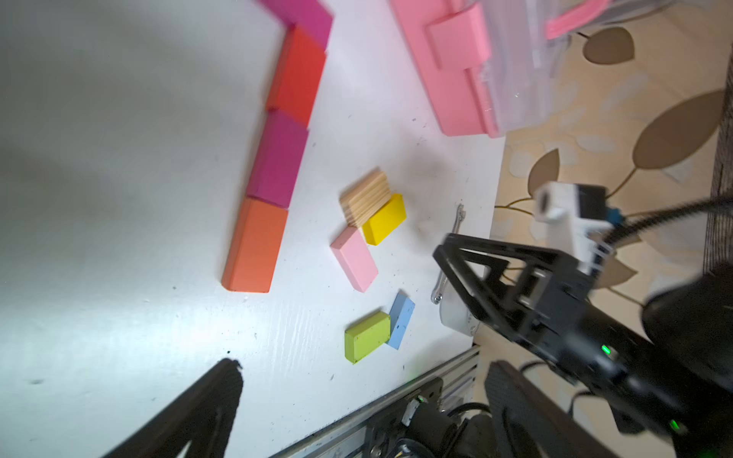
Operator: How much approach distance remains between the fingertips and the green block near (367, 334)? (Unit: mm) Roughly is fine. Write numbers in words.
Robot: One hundred thirty-four millimetres.
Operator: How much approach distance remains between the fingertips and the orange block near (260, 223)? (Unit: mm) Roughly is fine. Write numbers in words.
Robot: Ninety-eight millimetres.
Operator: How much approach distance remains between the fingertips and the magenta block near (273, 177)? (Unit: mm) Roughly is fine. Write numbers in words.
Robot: One hundred fifteen millimetres.
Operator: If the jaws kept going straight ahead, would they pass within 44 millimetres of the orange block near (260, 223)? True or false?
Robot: False.
